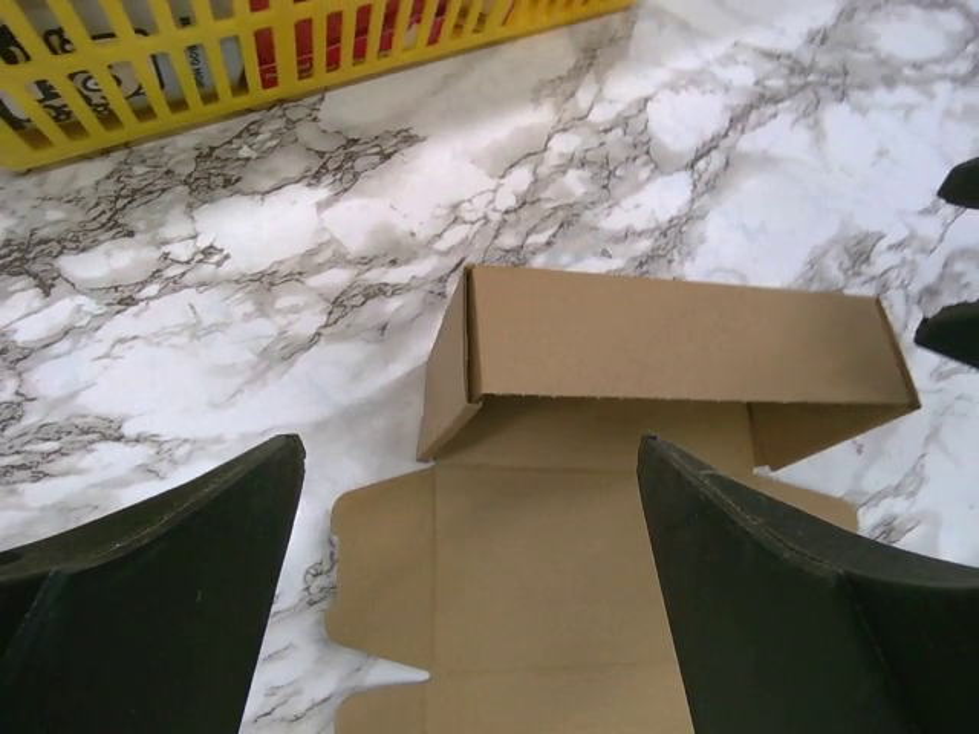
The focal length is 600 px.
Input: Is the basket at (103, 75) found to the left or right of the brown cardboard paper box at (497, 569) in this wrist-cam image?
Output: left
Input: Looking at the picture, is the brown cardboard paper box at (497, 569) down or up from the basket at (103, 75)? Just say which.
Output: down
